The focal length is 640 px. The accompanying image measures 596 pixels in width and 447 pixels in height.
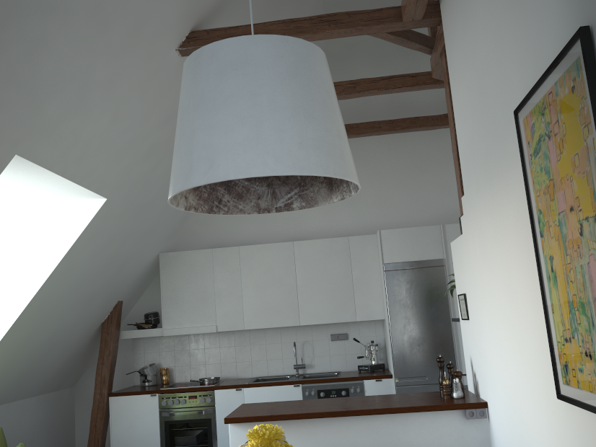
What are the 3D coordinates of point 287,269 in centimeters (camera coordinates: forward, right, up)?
(692, -11, -49)

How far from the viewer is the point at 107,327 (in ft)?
22.4

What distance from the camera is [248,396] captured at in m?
6.48

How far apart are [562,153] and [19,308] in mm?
4299

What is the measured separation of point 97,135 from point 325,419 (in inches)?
96.3

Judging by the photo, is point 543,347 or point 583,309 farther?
point 543,347

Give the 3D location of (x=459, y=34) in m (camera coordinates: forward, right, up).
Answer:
(3.82, 0.96, 1.12)

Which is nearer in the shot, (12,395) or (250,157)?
(250,157)

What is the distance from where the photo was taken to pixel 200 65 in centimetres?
218

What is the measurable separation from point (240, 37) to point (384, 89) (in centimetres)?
381

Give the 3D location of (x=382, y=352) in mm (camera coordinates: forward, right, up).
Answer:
(7162, 939, -1428)

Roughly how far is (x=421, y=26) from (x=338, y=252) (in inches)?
116

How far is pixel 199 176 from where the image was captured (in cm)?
205

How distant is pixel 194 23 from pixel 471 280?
104 inches

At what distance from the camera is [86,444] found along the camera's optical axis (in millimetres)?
7281

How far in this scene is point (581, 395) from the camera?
2279mm

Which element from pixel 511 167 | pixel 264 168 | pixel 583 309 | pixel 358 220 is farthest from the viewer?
pixel 358 220

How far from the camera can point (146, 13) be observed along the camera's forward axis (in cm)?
396

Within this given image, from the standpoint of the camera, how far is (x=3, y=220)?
5146 mm

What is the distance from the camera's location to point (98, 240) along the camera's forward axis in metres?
5.45

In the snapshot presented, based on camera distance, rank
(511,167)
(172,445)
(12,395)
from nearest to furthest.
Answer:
(511,167), (12,395), (172,445)

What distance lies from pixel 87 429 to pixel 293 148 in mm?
6351

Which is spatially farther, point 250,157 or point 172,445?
point 172,445
